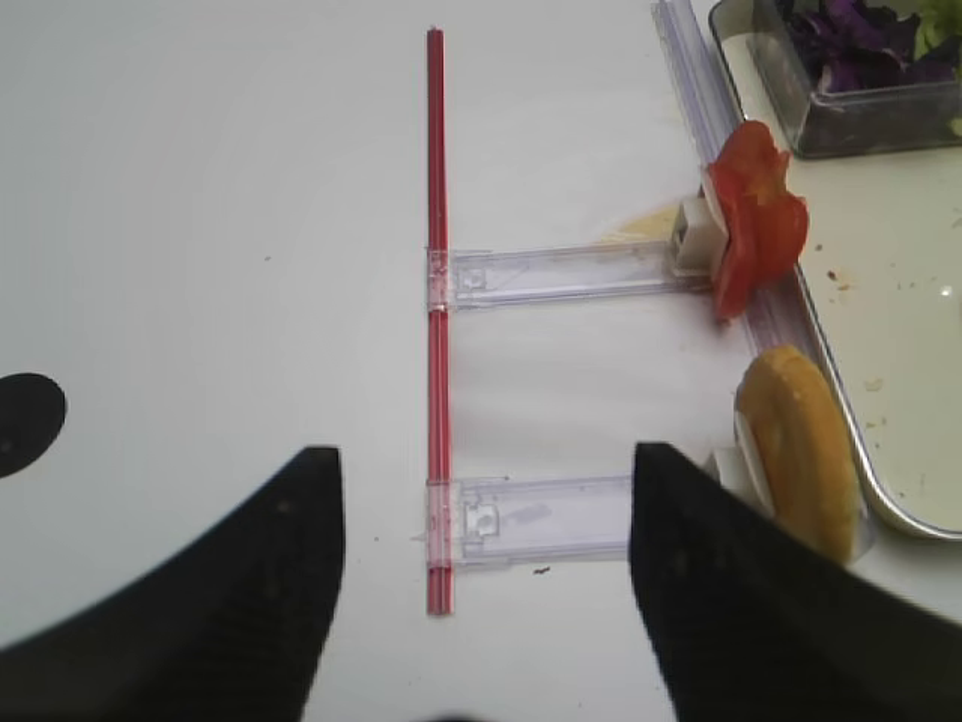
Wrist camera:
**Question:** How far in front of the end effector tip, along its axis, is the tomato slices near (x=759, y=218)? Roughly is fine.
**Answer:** About 25 centimetres along the axis.

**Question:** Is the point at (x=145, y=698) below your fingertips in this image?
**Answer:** Yes.

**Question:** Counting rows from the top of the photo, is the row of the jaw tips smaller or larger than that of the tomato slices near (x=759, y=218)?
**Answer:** The row number is larger for the jaw tips.

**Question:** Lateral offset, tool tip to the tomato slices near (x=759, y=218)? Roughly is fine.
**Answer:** That's 14 centimetres right.

